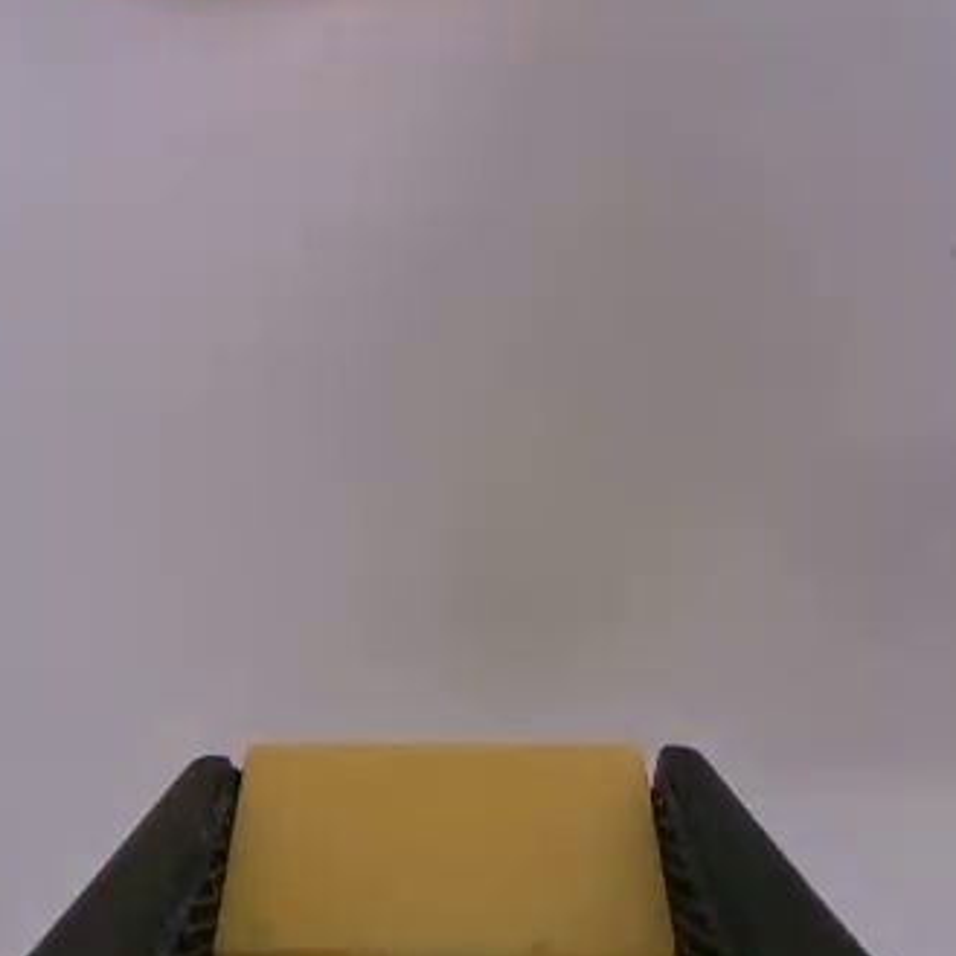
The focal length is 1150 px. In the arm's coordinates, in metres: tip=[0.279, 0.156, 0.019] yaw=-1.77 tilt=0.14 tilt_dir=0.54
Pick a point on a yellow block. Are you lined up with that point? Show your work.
Yellow block: at (440, 870)
Where the gripper would land: (450, 820)
Error right in the picture: about 0.000 m
Error up in the picture: about 0.005 m, ignoring height (the point only appears below the landing spot because of the viewpoint)
Picture right, in the arm's axes = (cos(yaw), sin(yaw)) = (cos(-1.77), sin(-1.77)) = (-0.198, -0.980)
Picture up, in the arm's axes = (-sin(yaw), cos(yaw)) = (0.980, -0.198)
Move = error right * picture right + error up * picture up = 0.000 * (-0.198, -0.980) + 0.005 * (0.980, -0.198) = (0.005, -0.001) m
Target = tip + move = (0.279, 0.156) + (0.005, -0.001) = (0.284, 0.155) m
Distance to move = sqrt(0.005^2 + (-0.001)^2) = 0.005 m
Lined up (within 0.02 m)? 0.005 < 0.02, so yes
